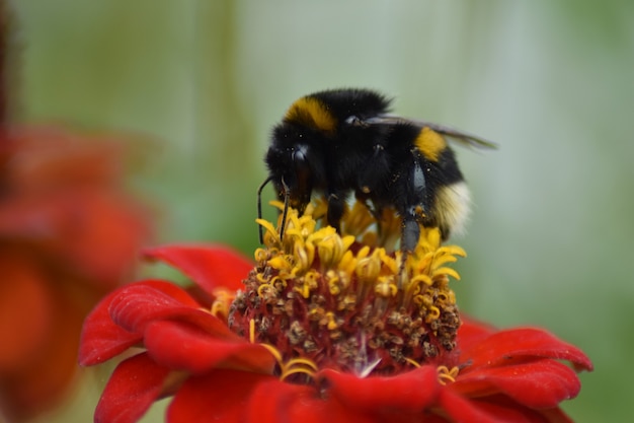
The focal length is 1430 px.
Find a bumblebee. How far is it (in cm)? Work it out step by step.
Position in the image: (368, 162)
Endpoints: (272, 136), (467, 189)
Apparent size = sqrt((467 - 272)^2 + (189 - 136)^2) = 202 px
Physical size ≈ 1.7 cm
Depth = focal length * physical size / apparent size = 1430 * 1.7 / 202 = 12.0 cm
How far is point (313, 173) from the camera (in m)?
0.123
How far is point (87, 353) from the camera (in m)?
0.113
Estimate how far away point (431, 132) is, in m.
0.126
